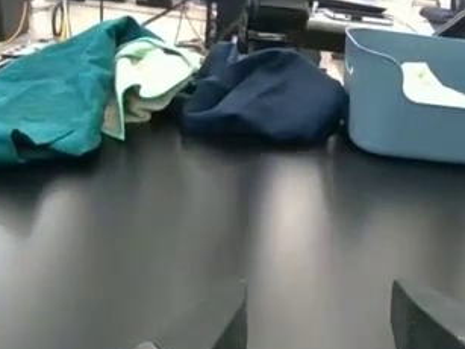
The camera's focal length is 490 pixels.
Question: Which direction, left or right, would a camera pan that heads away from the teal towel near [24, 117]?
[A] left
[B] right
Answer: [B] right

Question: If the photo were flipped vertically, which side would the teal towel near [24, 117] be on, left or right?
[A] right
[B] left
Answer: [B] left

